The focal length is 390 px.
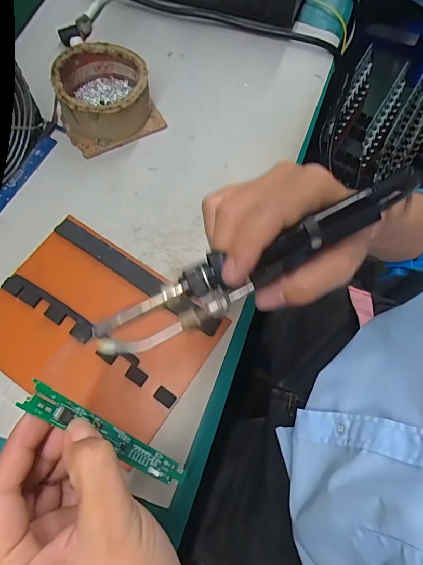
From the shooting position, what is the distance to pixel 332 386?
15.47 inches

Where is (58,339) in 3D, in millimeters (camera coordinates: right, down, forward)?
(-119, 45, 303)

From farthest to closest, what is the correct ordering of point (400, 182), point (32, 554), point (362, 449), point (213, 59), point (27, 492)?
1. point (213, 59)
2. point (362, 449)
3. point (400, 182)
4. point (27, 492)
5. point (32, 554)

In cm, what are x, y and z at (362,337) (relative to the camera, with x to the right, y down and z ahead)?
(16.2, 5.9, 41.7)

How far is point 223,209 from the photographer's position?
239 millimetres

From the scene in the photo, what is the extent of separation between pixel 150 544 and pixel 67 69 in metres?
0.384

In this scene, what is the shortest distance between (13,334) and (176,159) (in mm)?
210

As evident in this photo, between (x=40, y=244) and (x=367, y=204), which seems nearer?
(x=367, y=204)

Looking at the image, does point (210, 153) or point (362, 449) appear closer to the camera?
point (362, 449)

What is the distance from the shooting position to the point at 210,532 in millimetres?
450

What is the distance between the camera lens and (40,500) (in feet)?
0.692

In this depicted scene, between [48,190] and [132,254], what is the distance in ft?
0.326

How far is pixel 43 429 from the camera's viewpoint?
19.7cm

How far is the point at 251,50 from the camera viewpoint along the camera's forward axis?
16.38 inches

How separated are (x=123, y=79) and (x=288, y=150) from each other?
0.593 feet

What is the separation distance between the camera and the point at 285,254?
22.7 cm

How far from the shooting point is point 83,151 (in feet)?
1.207

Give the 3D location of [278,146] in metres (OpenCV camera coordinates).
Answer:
(0.066, -0.133, 0.383)

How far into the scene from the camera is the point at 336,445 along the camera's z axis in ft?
1.168

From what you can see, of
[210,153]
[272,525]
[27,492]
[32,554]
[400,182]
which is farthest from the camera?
[272,525]

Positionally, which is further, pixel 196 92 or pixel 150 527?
pixel 196 92

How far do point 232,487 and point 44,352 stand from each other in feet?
0.999

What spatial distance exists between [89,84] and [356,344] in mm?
381
